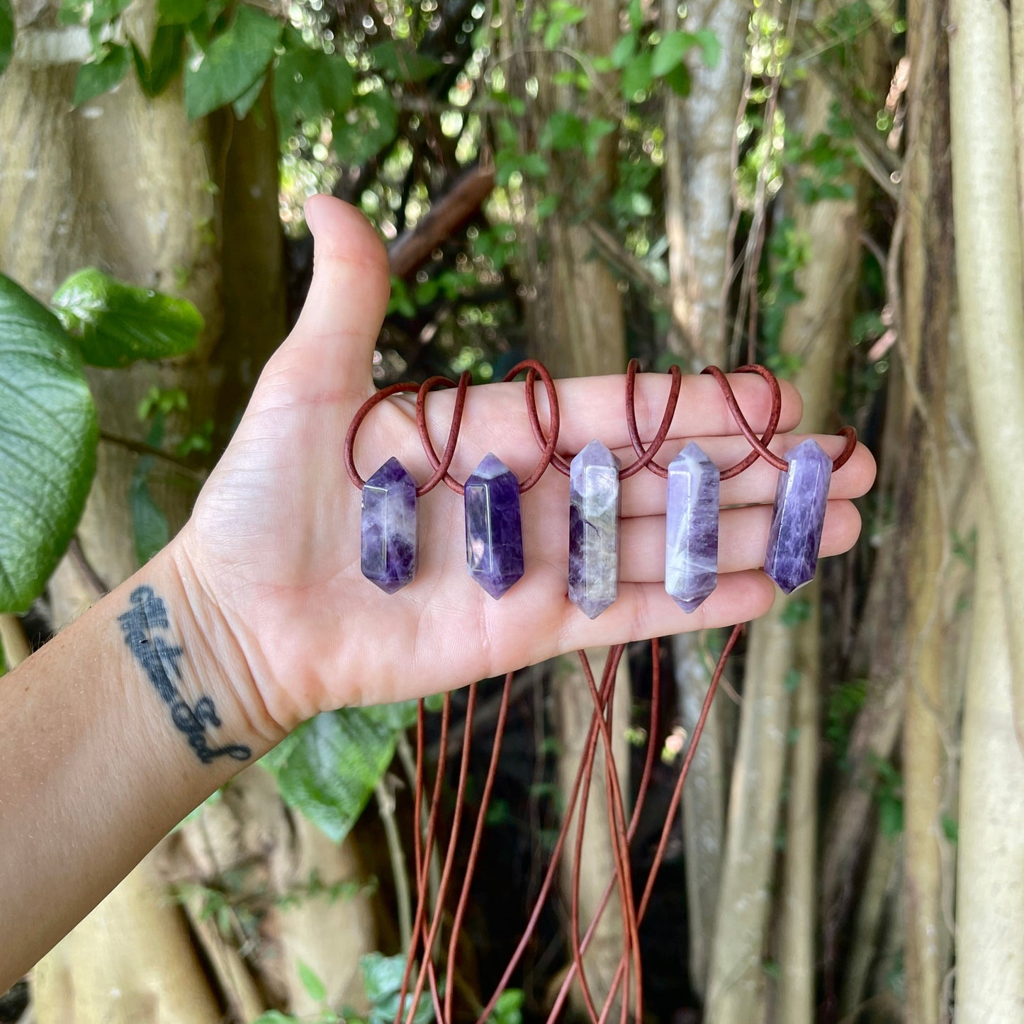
How far away from the viewer does pixel (37, 93) sit?
13.1 inches
Quick one: depth of the amethyst crystal pendant @ (594, 529)?
10.2 inches
how far away is the dark purple crystal pendant @ (798, 516) from the camera in this shot
10.1 inches
From where this photo was taken, how far away is pixel (731, 47)?
14.1 inches
Work out how far pixel (631, 542) is from the camera's viewpoint.
11.0 inches
How far into the scene is pixel (215, 688), counting from the camera?
10.7 inches
